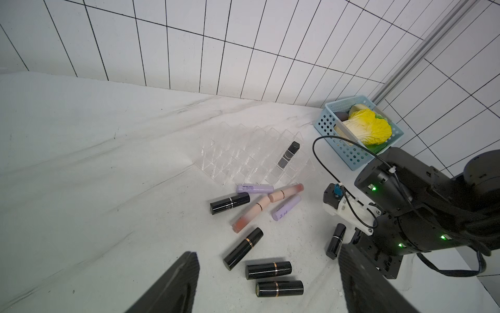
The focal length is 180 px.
Question: Given the gripper's current pointing direction, how far ahead of the fingertips is the organizer near (240, 154)?
Answer: 12.4 in.

Question: Sideways distance, fingertips to the pale lilac plastic tube near (283, 210)?
Answer: 2.1 in to the right.

Question: The organizer near (240, 154) — left of the gripper or not? True or false?
Answer: True.

Question: How much farther forward along the gripper's pointing direction is the pale lilac plastic tube near (283, 210) than the fingertips?
Answer: 8.6 in.

